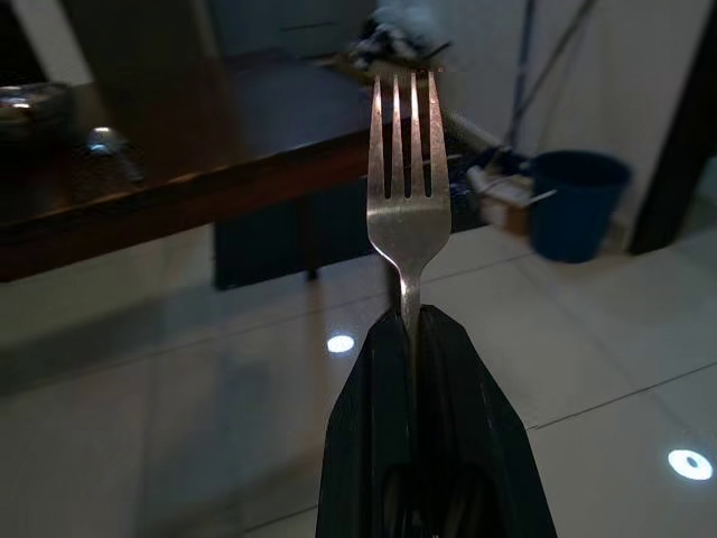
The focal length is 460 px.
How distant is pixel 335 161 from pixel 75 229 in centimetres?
31.2

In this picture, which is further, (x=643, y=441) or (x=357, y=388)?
(x=643, y=441)

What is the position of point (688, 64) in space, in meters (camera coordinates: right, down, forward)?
(0.821, -0.500, 1.141)

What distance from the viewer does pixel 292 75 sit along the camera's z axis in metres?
0.895

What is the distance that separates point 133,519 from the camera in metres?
0.921

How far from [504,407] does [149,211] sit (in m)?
0.530

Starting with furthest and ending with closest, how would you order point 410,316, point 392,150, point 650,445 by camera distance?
point 650,445, point 392,150, point 410,316

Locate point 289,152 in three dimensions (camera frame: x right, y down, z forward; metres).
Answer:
(-0.085, -0.138, 0.565)

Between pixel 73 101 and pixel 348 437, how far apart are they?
78.9 cm

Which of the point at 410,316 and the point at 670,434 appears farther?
the point at 670,434

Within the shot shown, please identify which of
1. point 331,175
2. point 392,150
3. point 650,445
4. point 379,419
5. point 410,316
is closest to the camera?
point 379,419

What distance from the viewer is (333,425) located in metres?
0.077

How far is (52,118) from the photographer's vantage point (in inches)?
24.76

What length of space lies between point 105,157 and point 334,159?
30.3 centimetres

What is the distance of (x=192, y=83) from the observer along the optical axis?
0.905m

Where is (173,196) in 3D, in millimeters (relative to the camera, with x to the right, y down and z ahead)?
(-215, -79, 529)

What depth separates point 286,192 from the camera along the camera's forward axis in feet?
1.929

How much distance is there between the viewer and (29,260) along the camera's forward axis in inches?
19.75

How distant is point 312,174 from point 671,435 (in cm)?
93.0

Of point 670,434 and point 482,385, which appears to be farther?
point 670,434

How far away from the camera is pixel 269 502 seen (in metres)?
0.920

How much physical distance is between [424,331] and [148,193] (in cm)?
50.3

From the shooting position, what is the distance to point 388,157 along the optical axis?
139 mm
